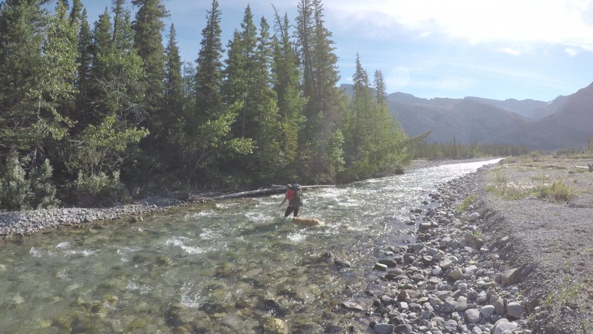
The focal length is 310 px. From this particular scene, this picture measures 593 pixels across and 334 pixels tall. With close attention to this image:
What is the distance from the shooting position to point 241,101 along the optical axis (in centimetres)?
2614

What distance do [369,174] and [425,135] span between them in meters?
15.8

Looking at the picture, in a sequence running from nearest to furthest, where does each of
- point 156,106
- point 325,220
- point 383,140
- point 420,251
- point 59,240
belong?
point 420,251
point 59,240
point 325,220
point 156,106
point 383,140

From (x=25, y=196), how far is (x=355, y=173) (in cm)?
2920

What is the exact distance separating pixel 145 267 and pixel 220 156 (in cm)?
1775

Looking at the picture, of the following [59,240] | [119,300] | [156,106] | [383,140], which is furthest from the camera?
[383,140]

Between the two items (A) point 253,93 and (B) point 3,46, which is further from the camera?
(A) point 253,93

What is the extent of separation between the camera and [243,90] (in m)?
28.2

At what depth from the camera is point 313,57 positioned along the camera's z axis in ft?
136

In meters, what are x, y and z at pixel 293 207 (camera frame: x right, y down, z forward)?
(-0.14, 2.15, 16.12)

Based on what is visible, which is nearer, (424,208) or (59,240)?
(59,240)

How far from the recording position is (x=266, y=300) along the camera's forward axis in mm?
7738

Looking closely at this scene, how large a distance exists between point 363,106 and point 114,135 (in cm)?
3392

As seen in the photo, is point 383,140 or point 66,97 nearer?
point 66,97

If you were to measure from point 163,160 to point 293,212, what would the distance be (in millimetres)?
14838

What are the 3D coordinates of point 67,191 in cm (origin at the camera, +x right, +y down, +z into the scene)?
(-1324, 142, 1773)

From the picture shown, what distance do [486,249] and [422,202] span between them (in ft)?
38.0

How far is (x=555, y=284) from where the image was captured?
585 cm

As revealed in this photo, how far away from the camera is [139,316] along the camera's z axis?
699 cm

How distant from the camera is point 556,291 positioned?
18.4ft

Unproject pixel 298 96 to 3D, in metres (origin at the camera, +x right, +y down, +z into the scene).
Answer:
(0.22, -7.73, 33.72)

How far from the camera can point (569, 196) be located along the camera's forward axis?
1446 centimetres

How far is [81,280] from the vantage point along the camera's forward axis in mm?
8742
